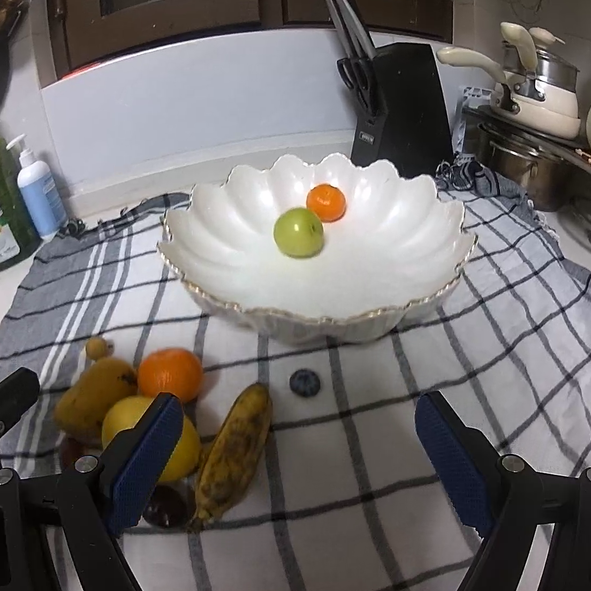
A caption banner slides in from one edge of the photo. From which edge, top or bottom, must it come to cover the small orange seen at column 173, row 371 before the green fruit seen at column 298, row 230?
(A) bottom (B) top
A
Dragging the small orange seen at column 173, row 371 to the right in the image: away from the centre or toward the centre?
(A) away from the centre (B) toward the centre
B
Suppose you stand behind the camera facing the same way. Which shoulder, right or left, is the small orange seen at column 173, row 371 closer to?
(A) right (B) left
B
